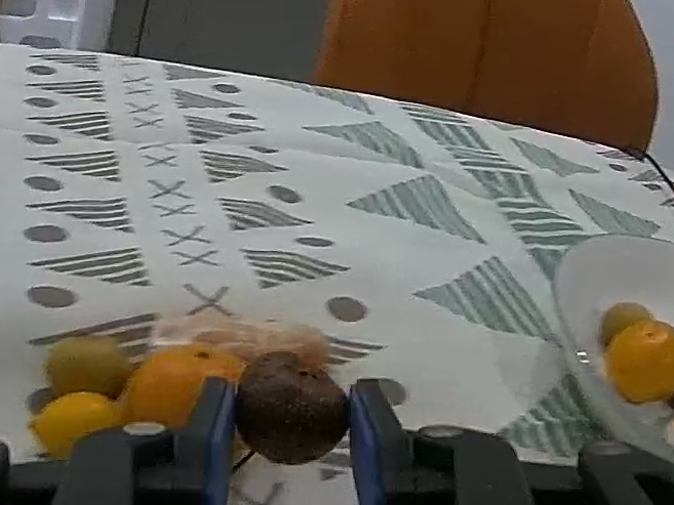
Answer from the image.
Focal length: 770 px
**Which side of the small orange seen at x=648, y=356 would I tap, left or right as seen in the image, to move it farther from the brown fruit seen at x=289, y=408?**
left

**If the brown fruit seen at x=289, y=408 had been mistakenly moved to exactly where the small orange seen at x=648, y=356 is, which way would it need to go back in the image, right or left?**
left

